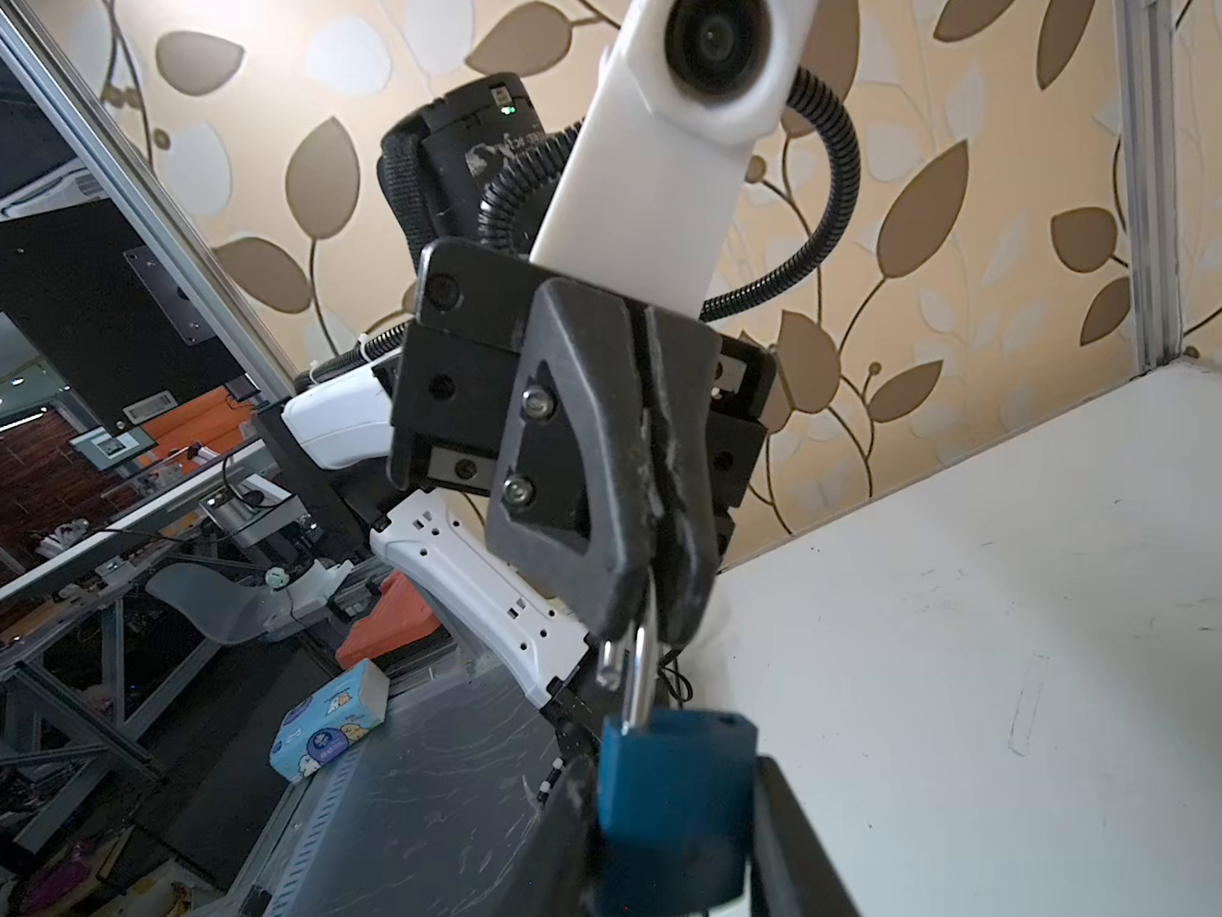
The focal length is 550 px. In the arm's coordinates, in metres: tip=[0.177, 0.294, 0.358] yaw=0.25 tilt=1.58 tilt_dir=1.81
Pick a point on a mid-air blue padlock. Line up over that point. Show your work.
Mid-air blue padlock: at (672, 805)
Going straight down, the gripper lands at: (668, 787)
Gap right in the picture ≈ 0.005 m
Gap up in the picture ≈ -0.010 m
Picture right, in the arm's axes = (cos(yaw), sin(yaw)) = (cos(0.25), sin(0.25)) = (0.969, 0.247)
Picture up, in the arm's axes = (-sin(yaw), cos(yaw)) = (-0.247, 0.969)
Move = gap right × picture right + gap up × picture up = 0.005 × (0.969, 0.247) + (-0.010) × (-0.247, 0.969) = (0.007, -0.008) m
New position = tip + move = (0.177, 0.294) + (0.007, -0.008) = (0.184, 0.286) m
Length of the move = √(0.007² + (-0.008)²) = 0.011 m
Lined up before moving (within 0.02 m)? 0.011 < 0.02, so yes
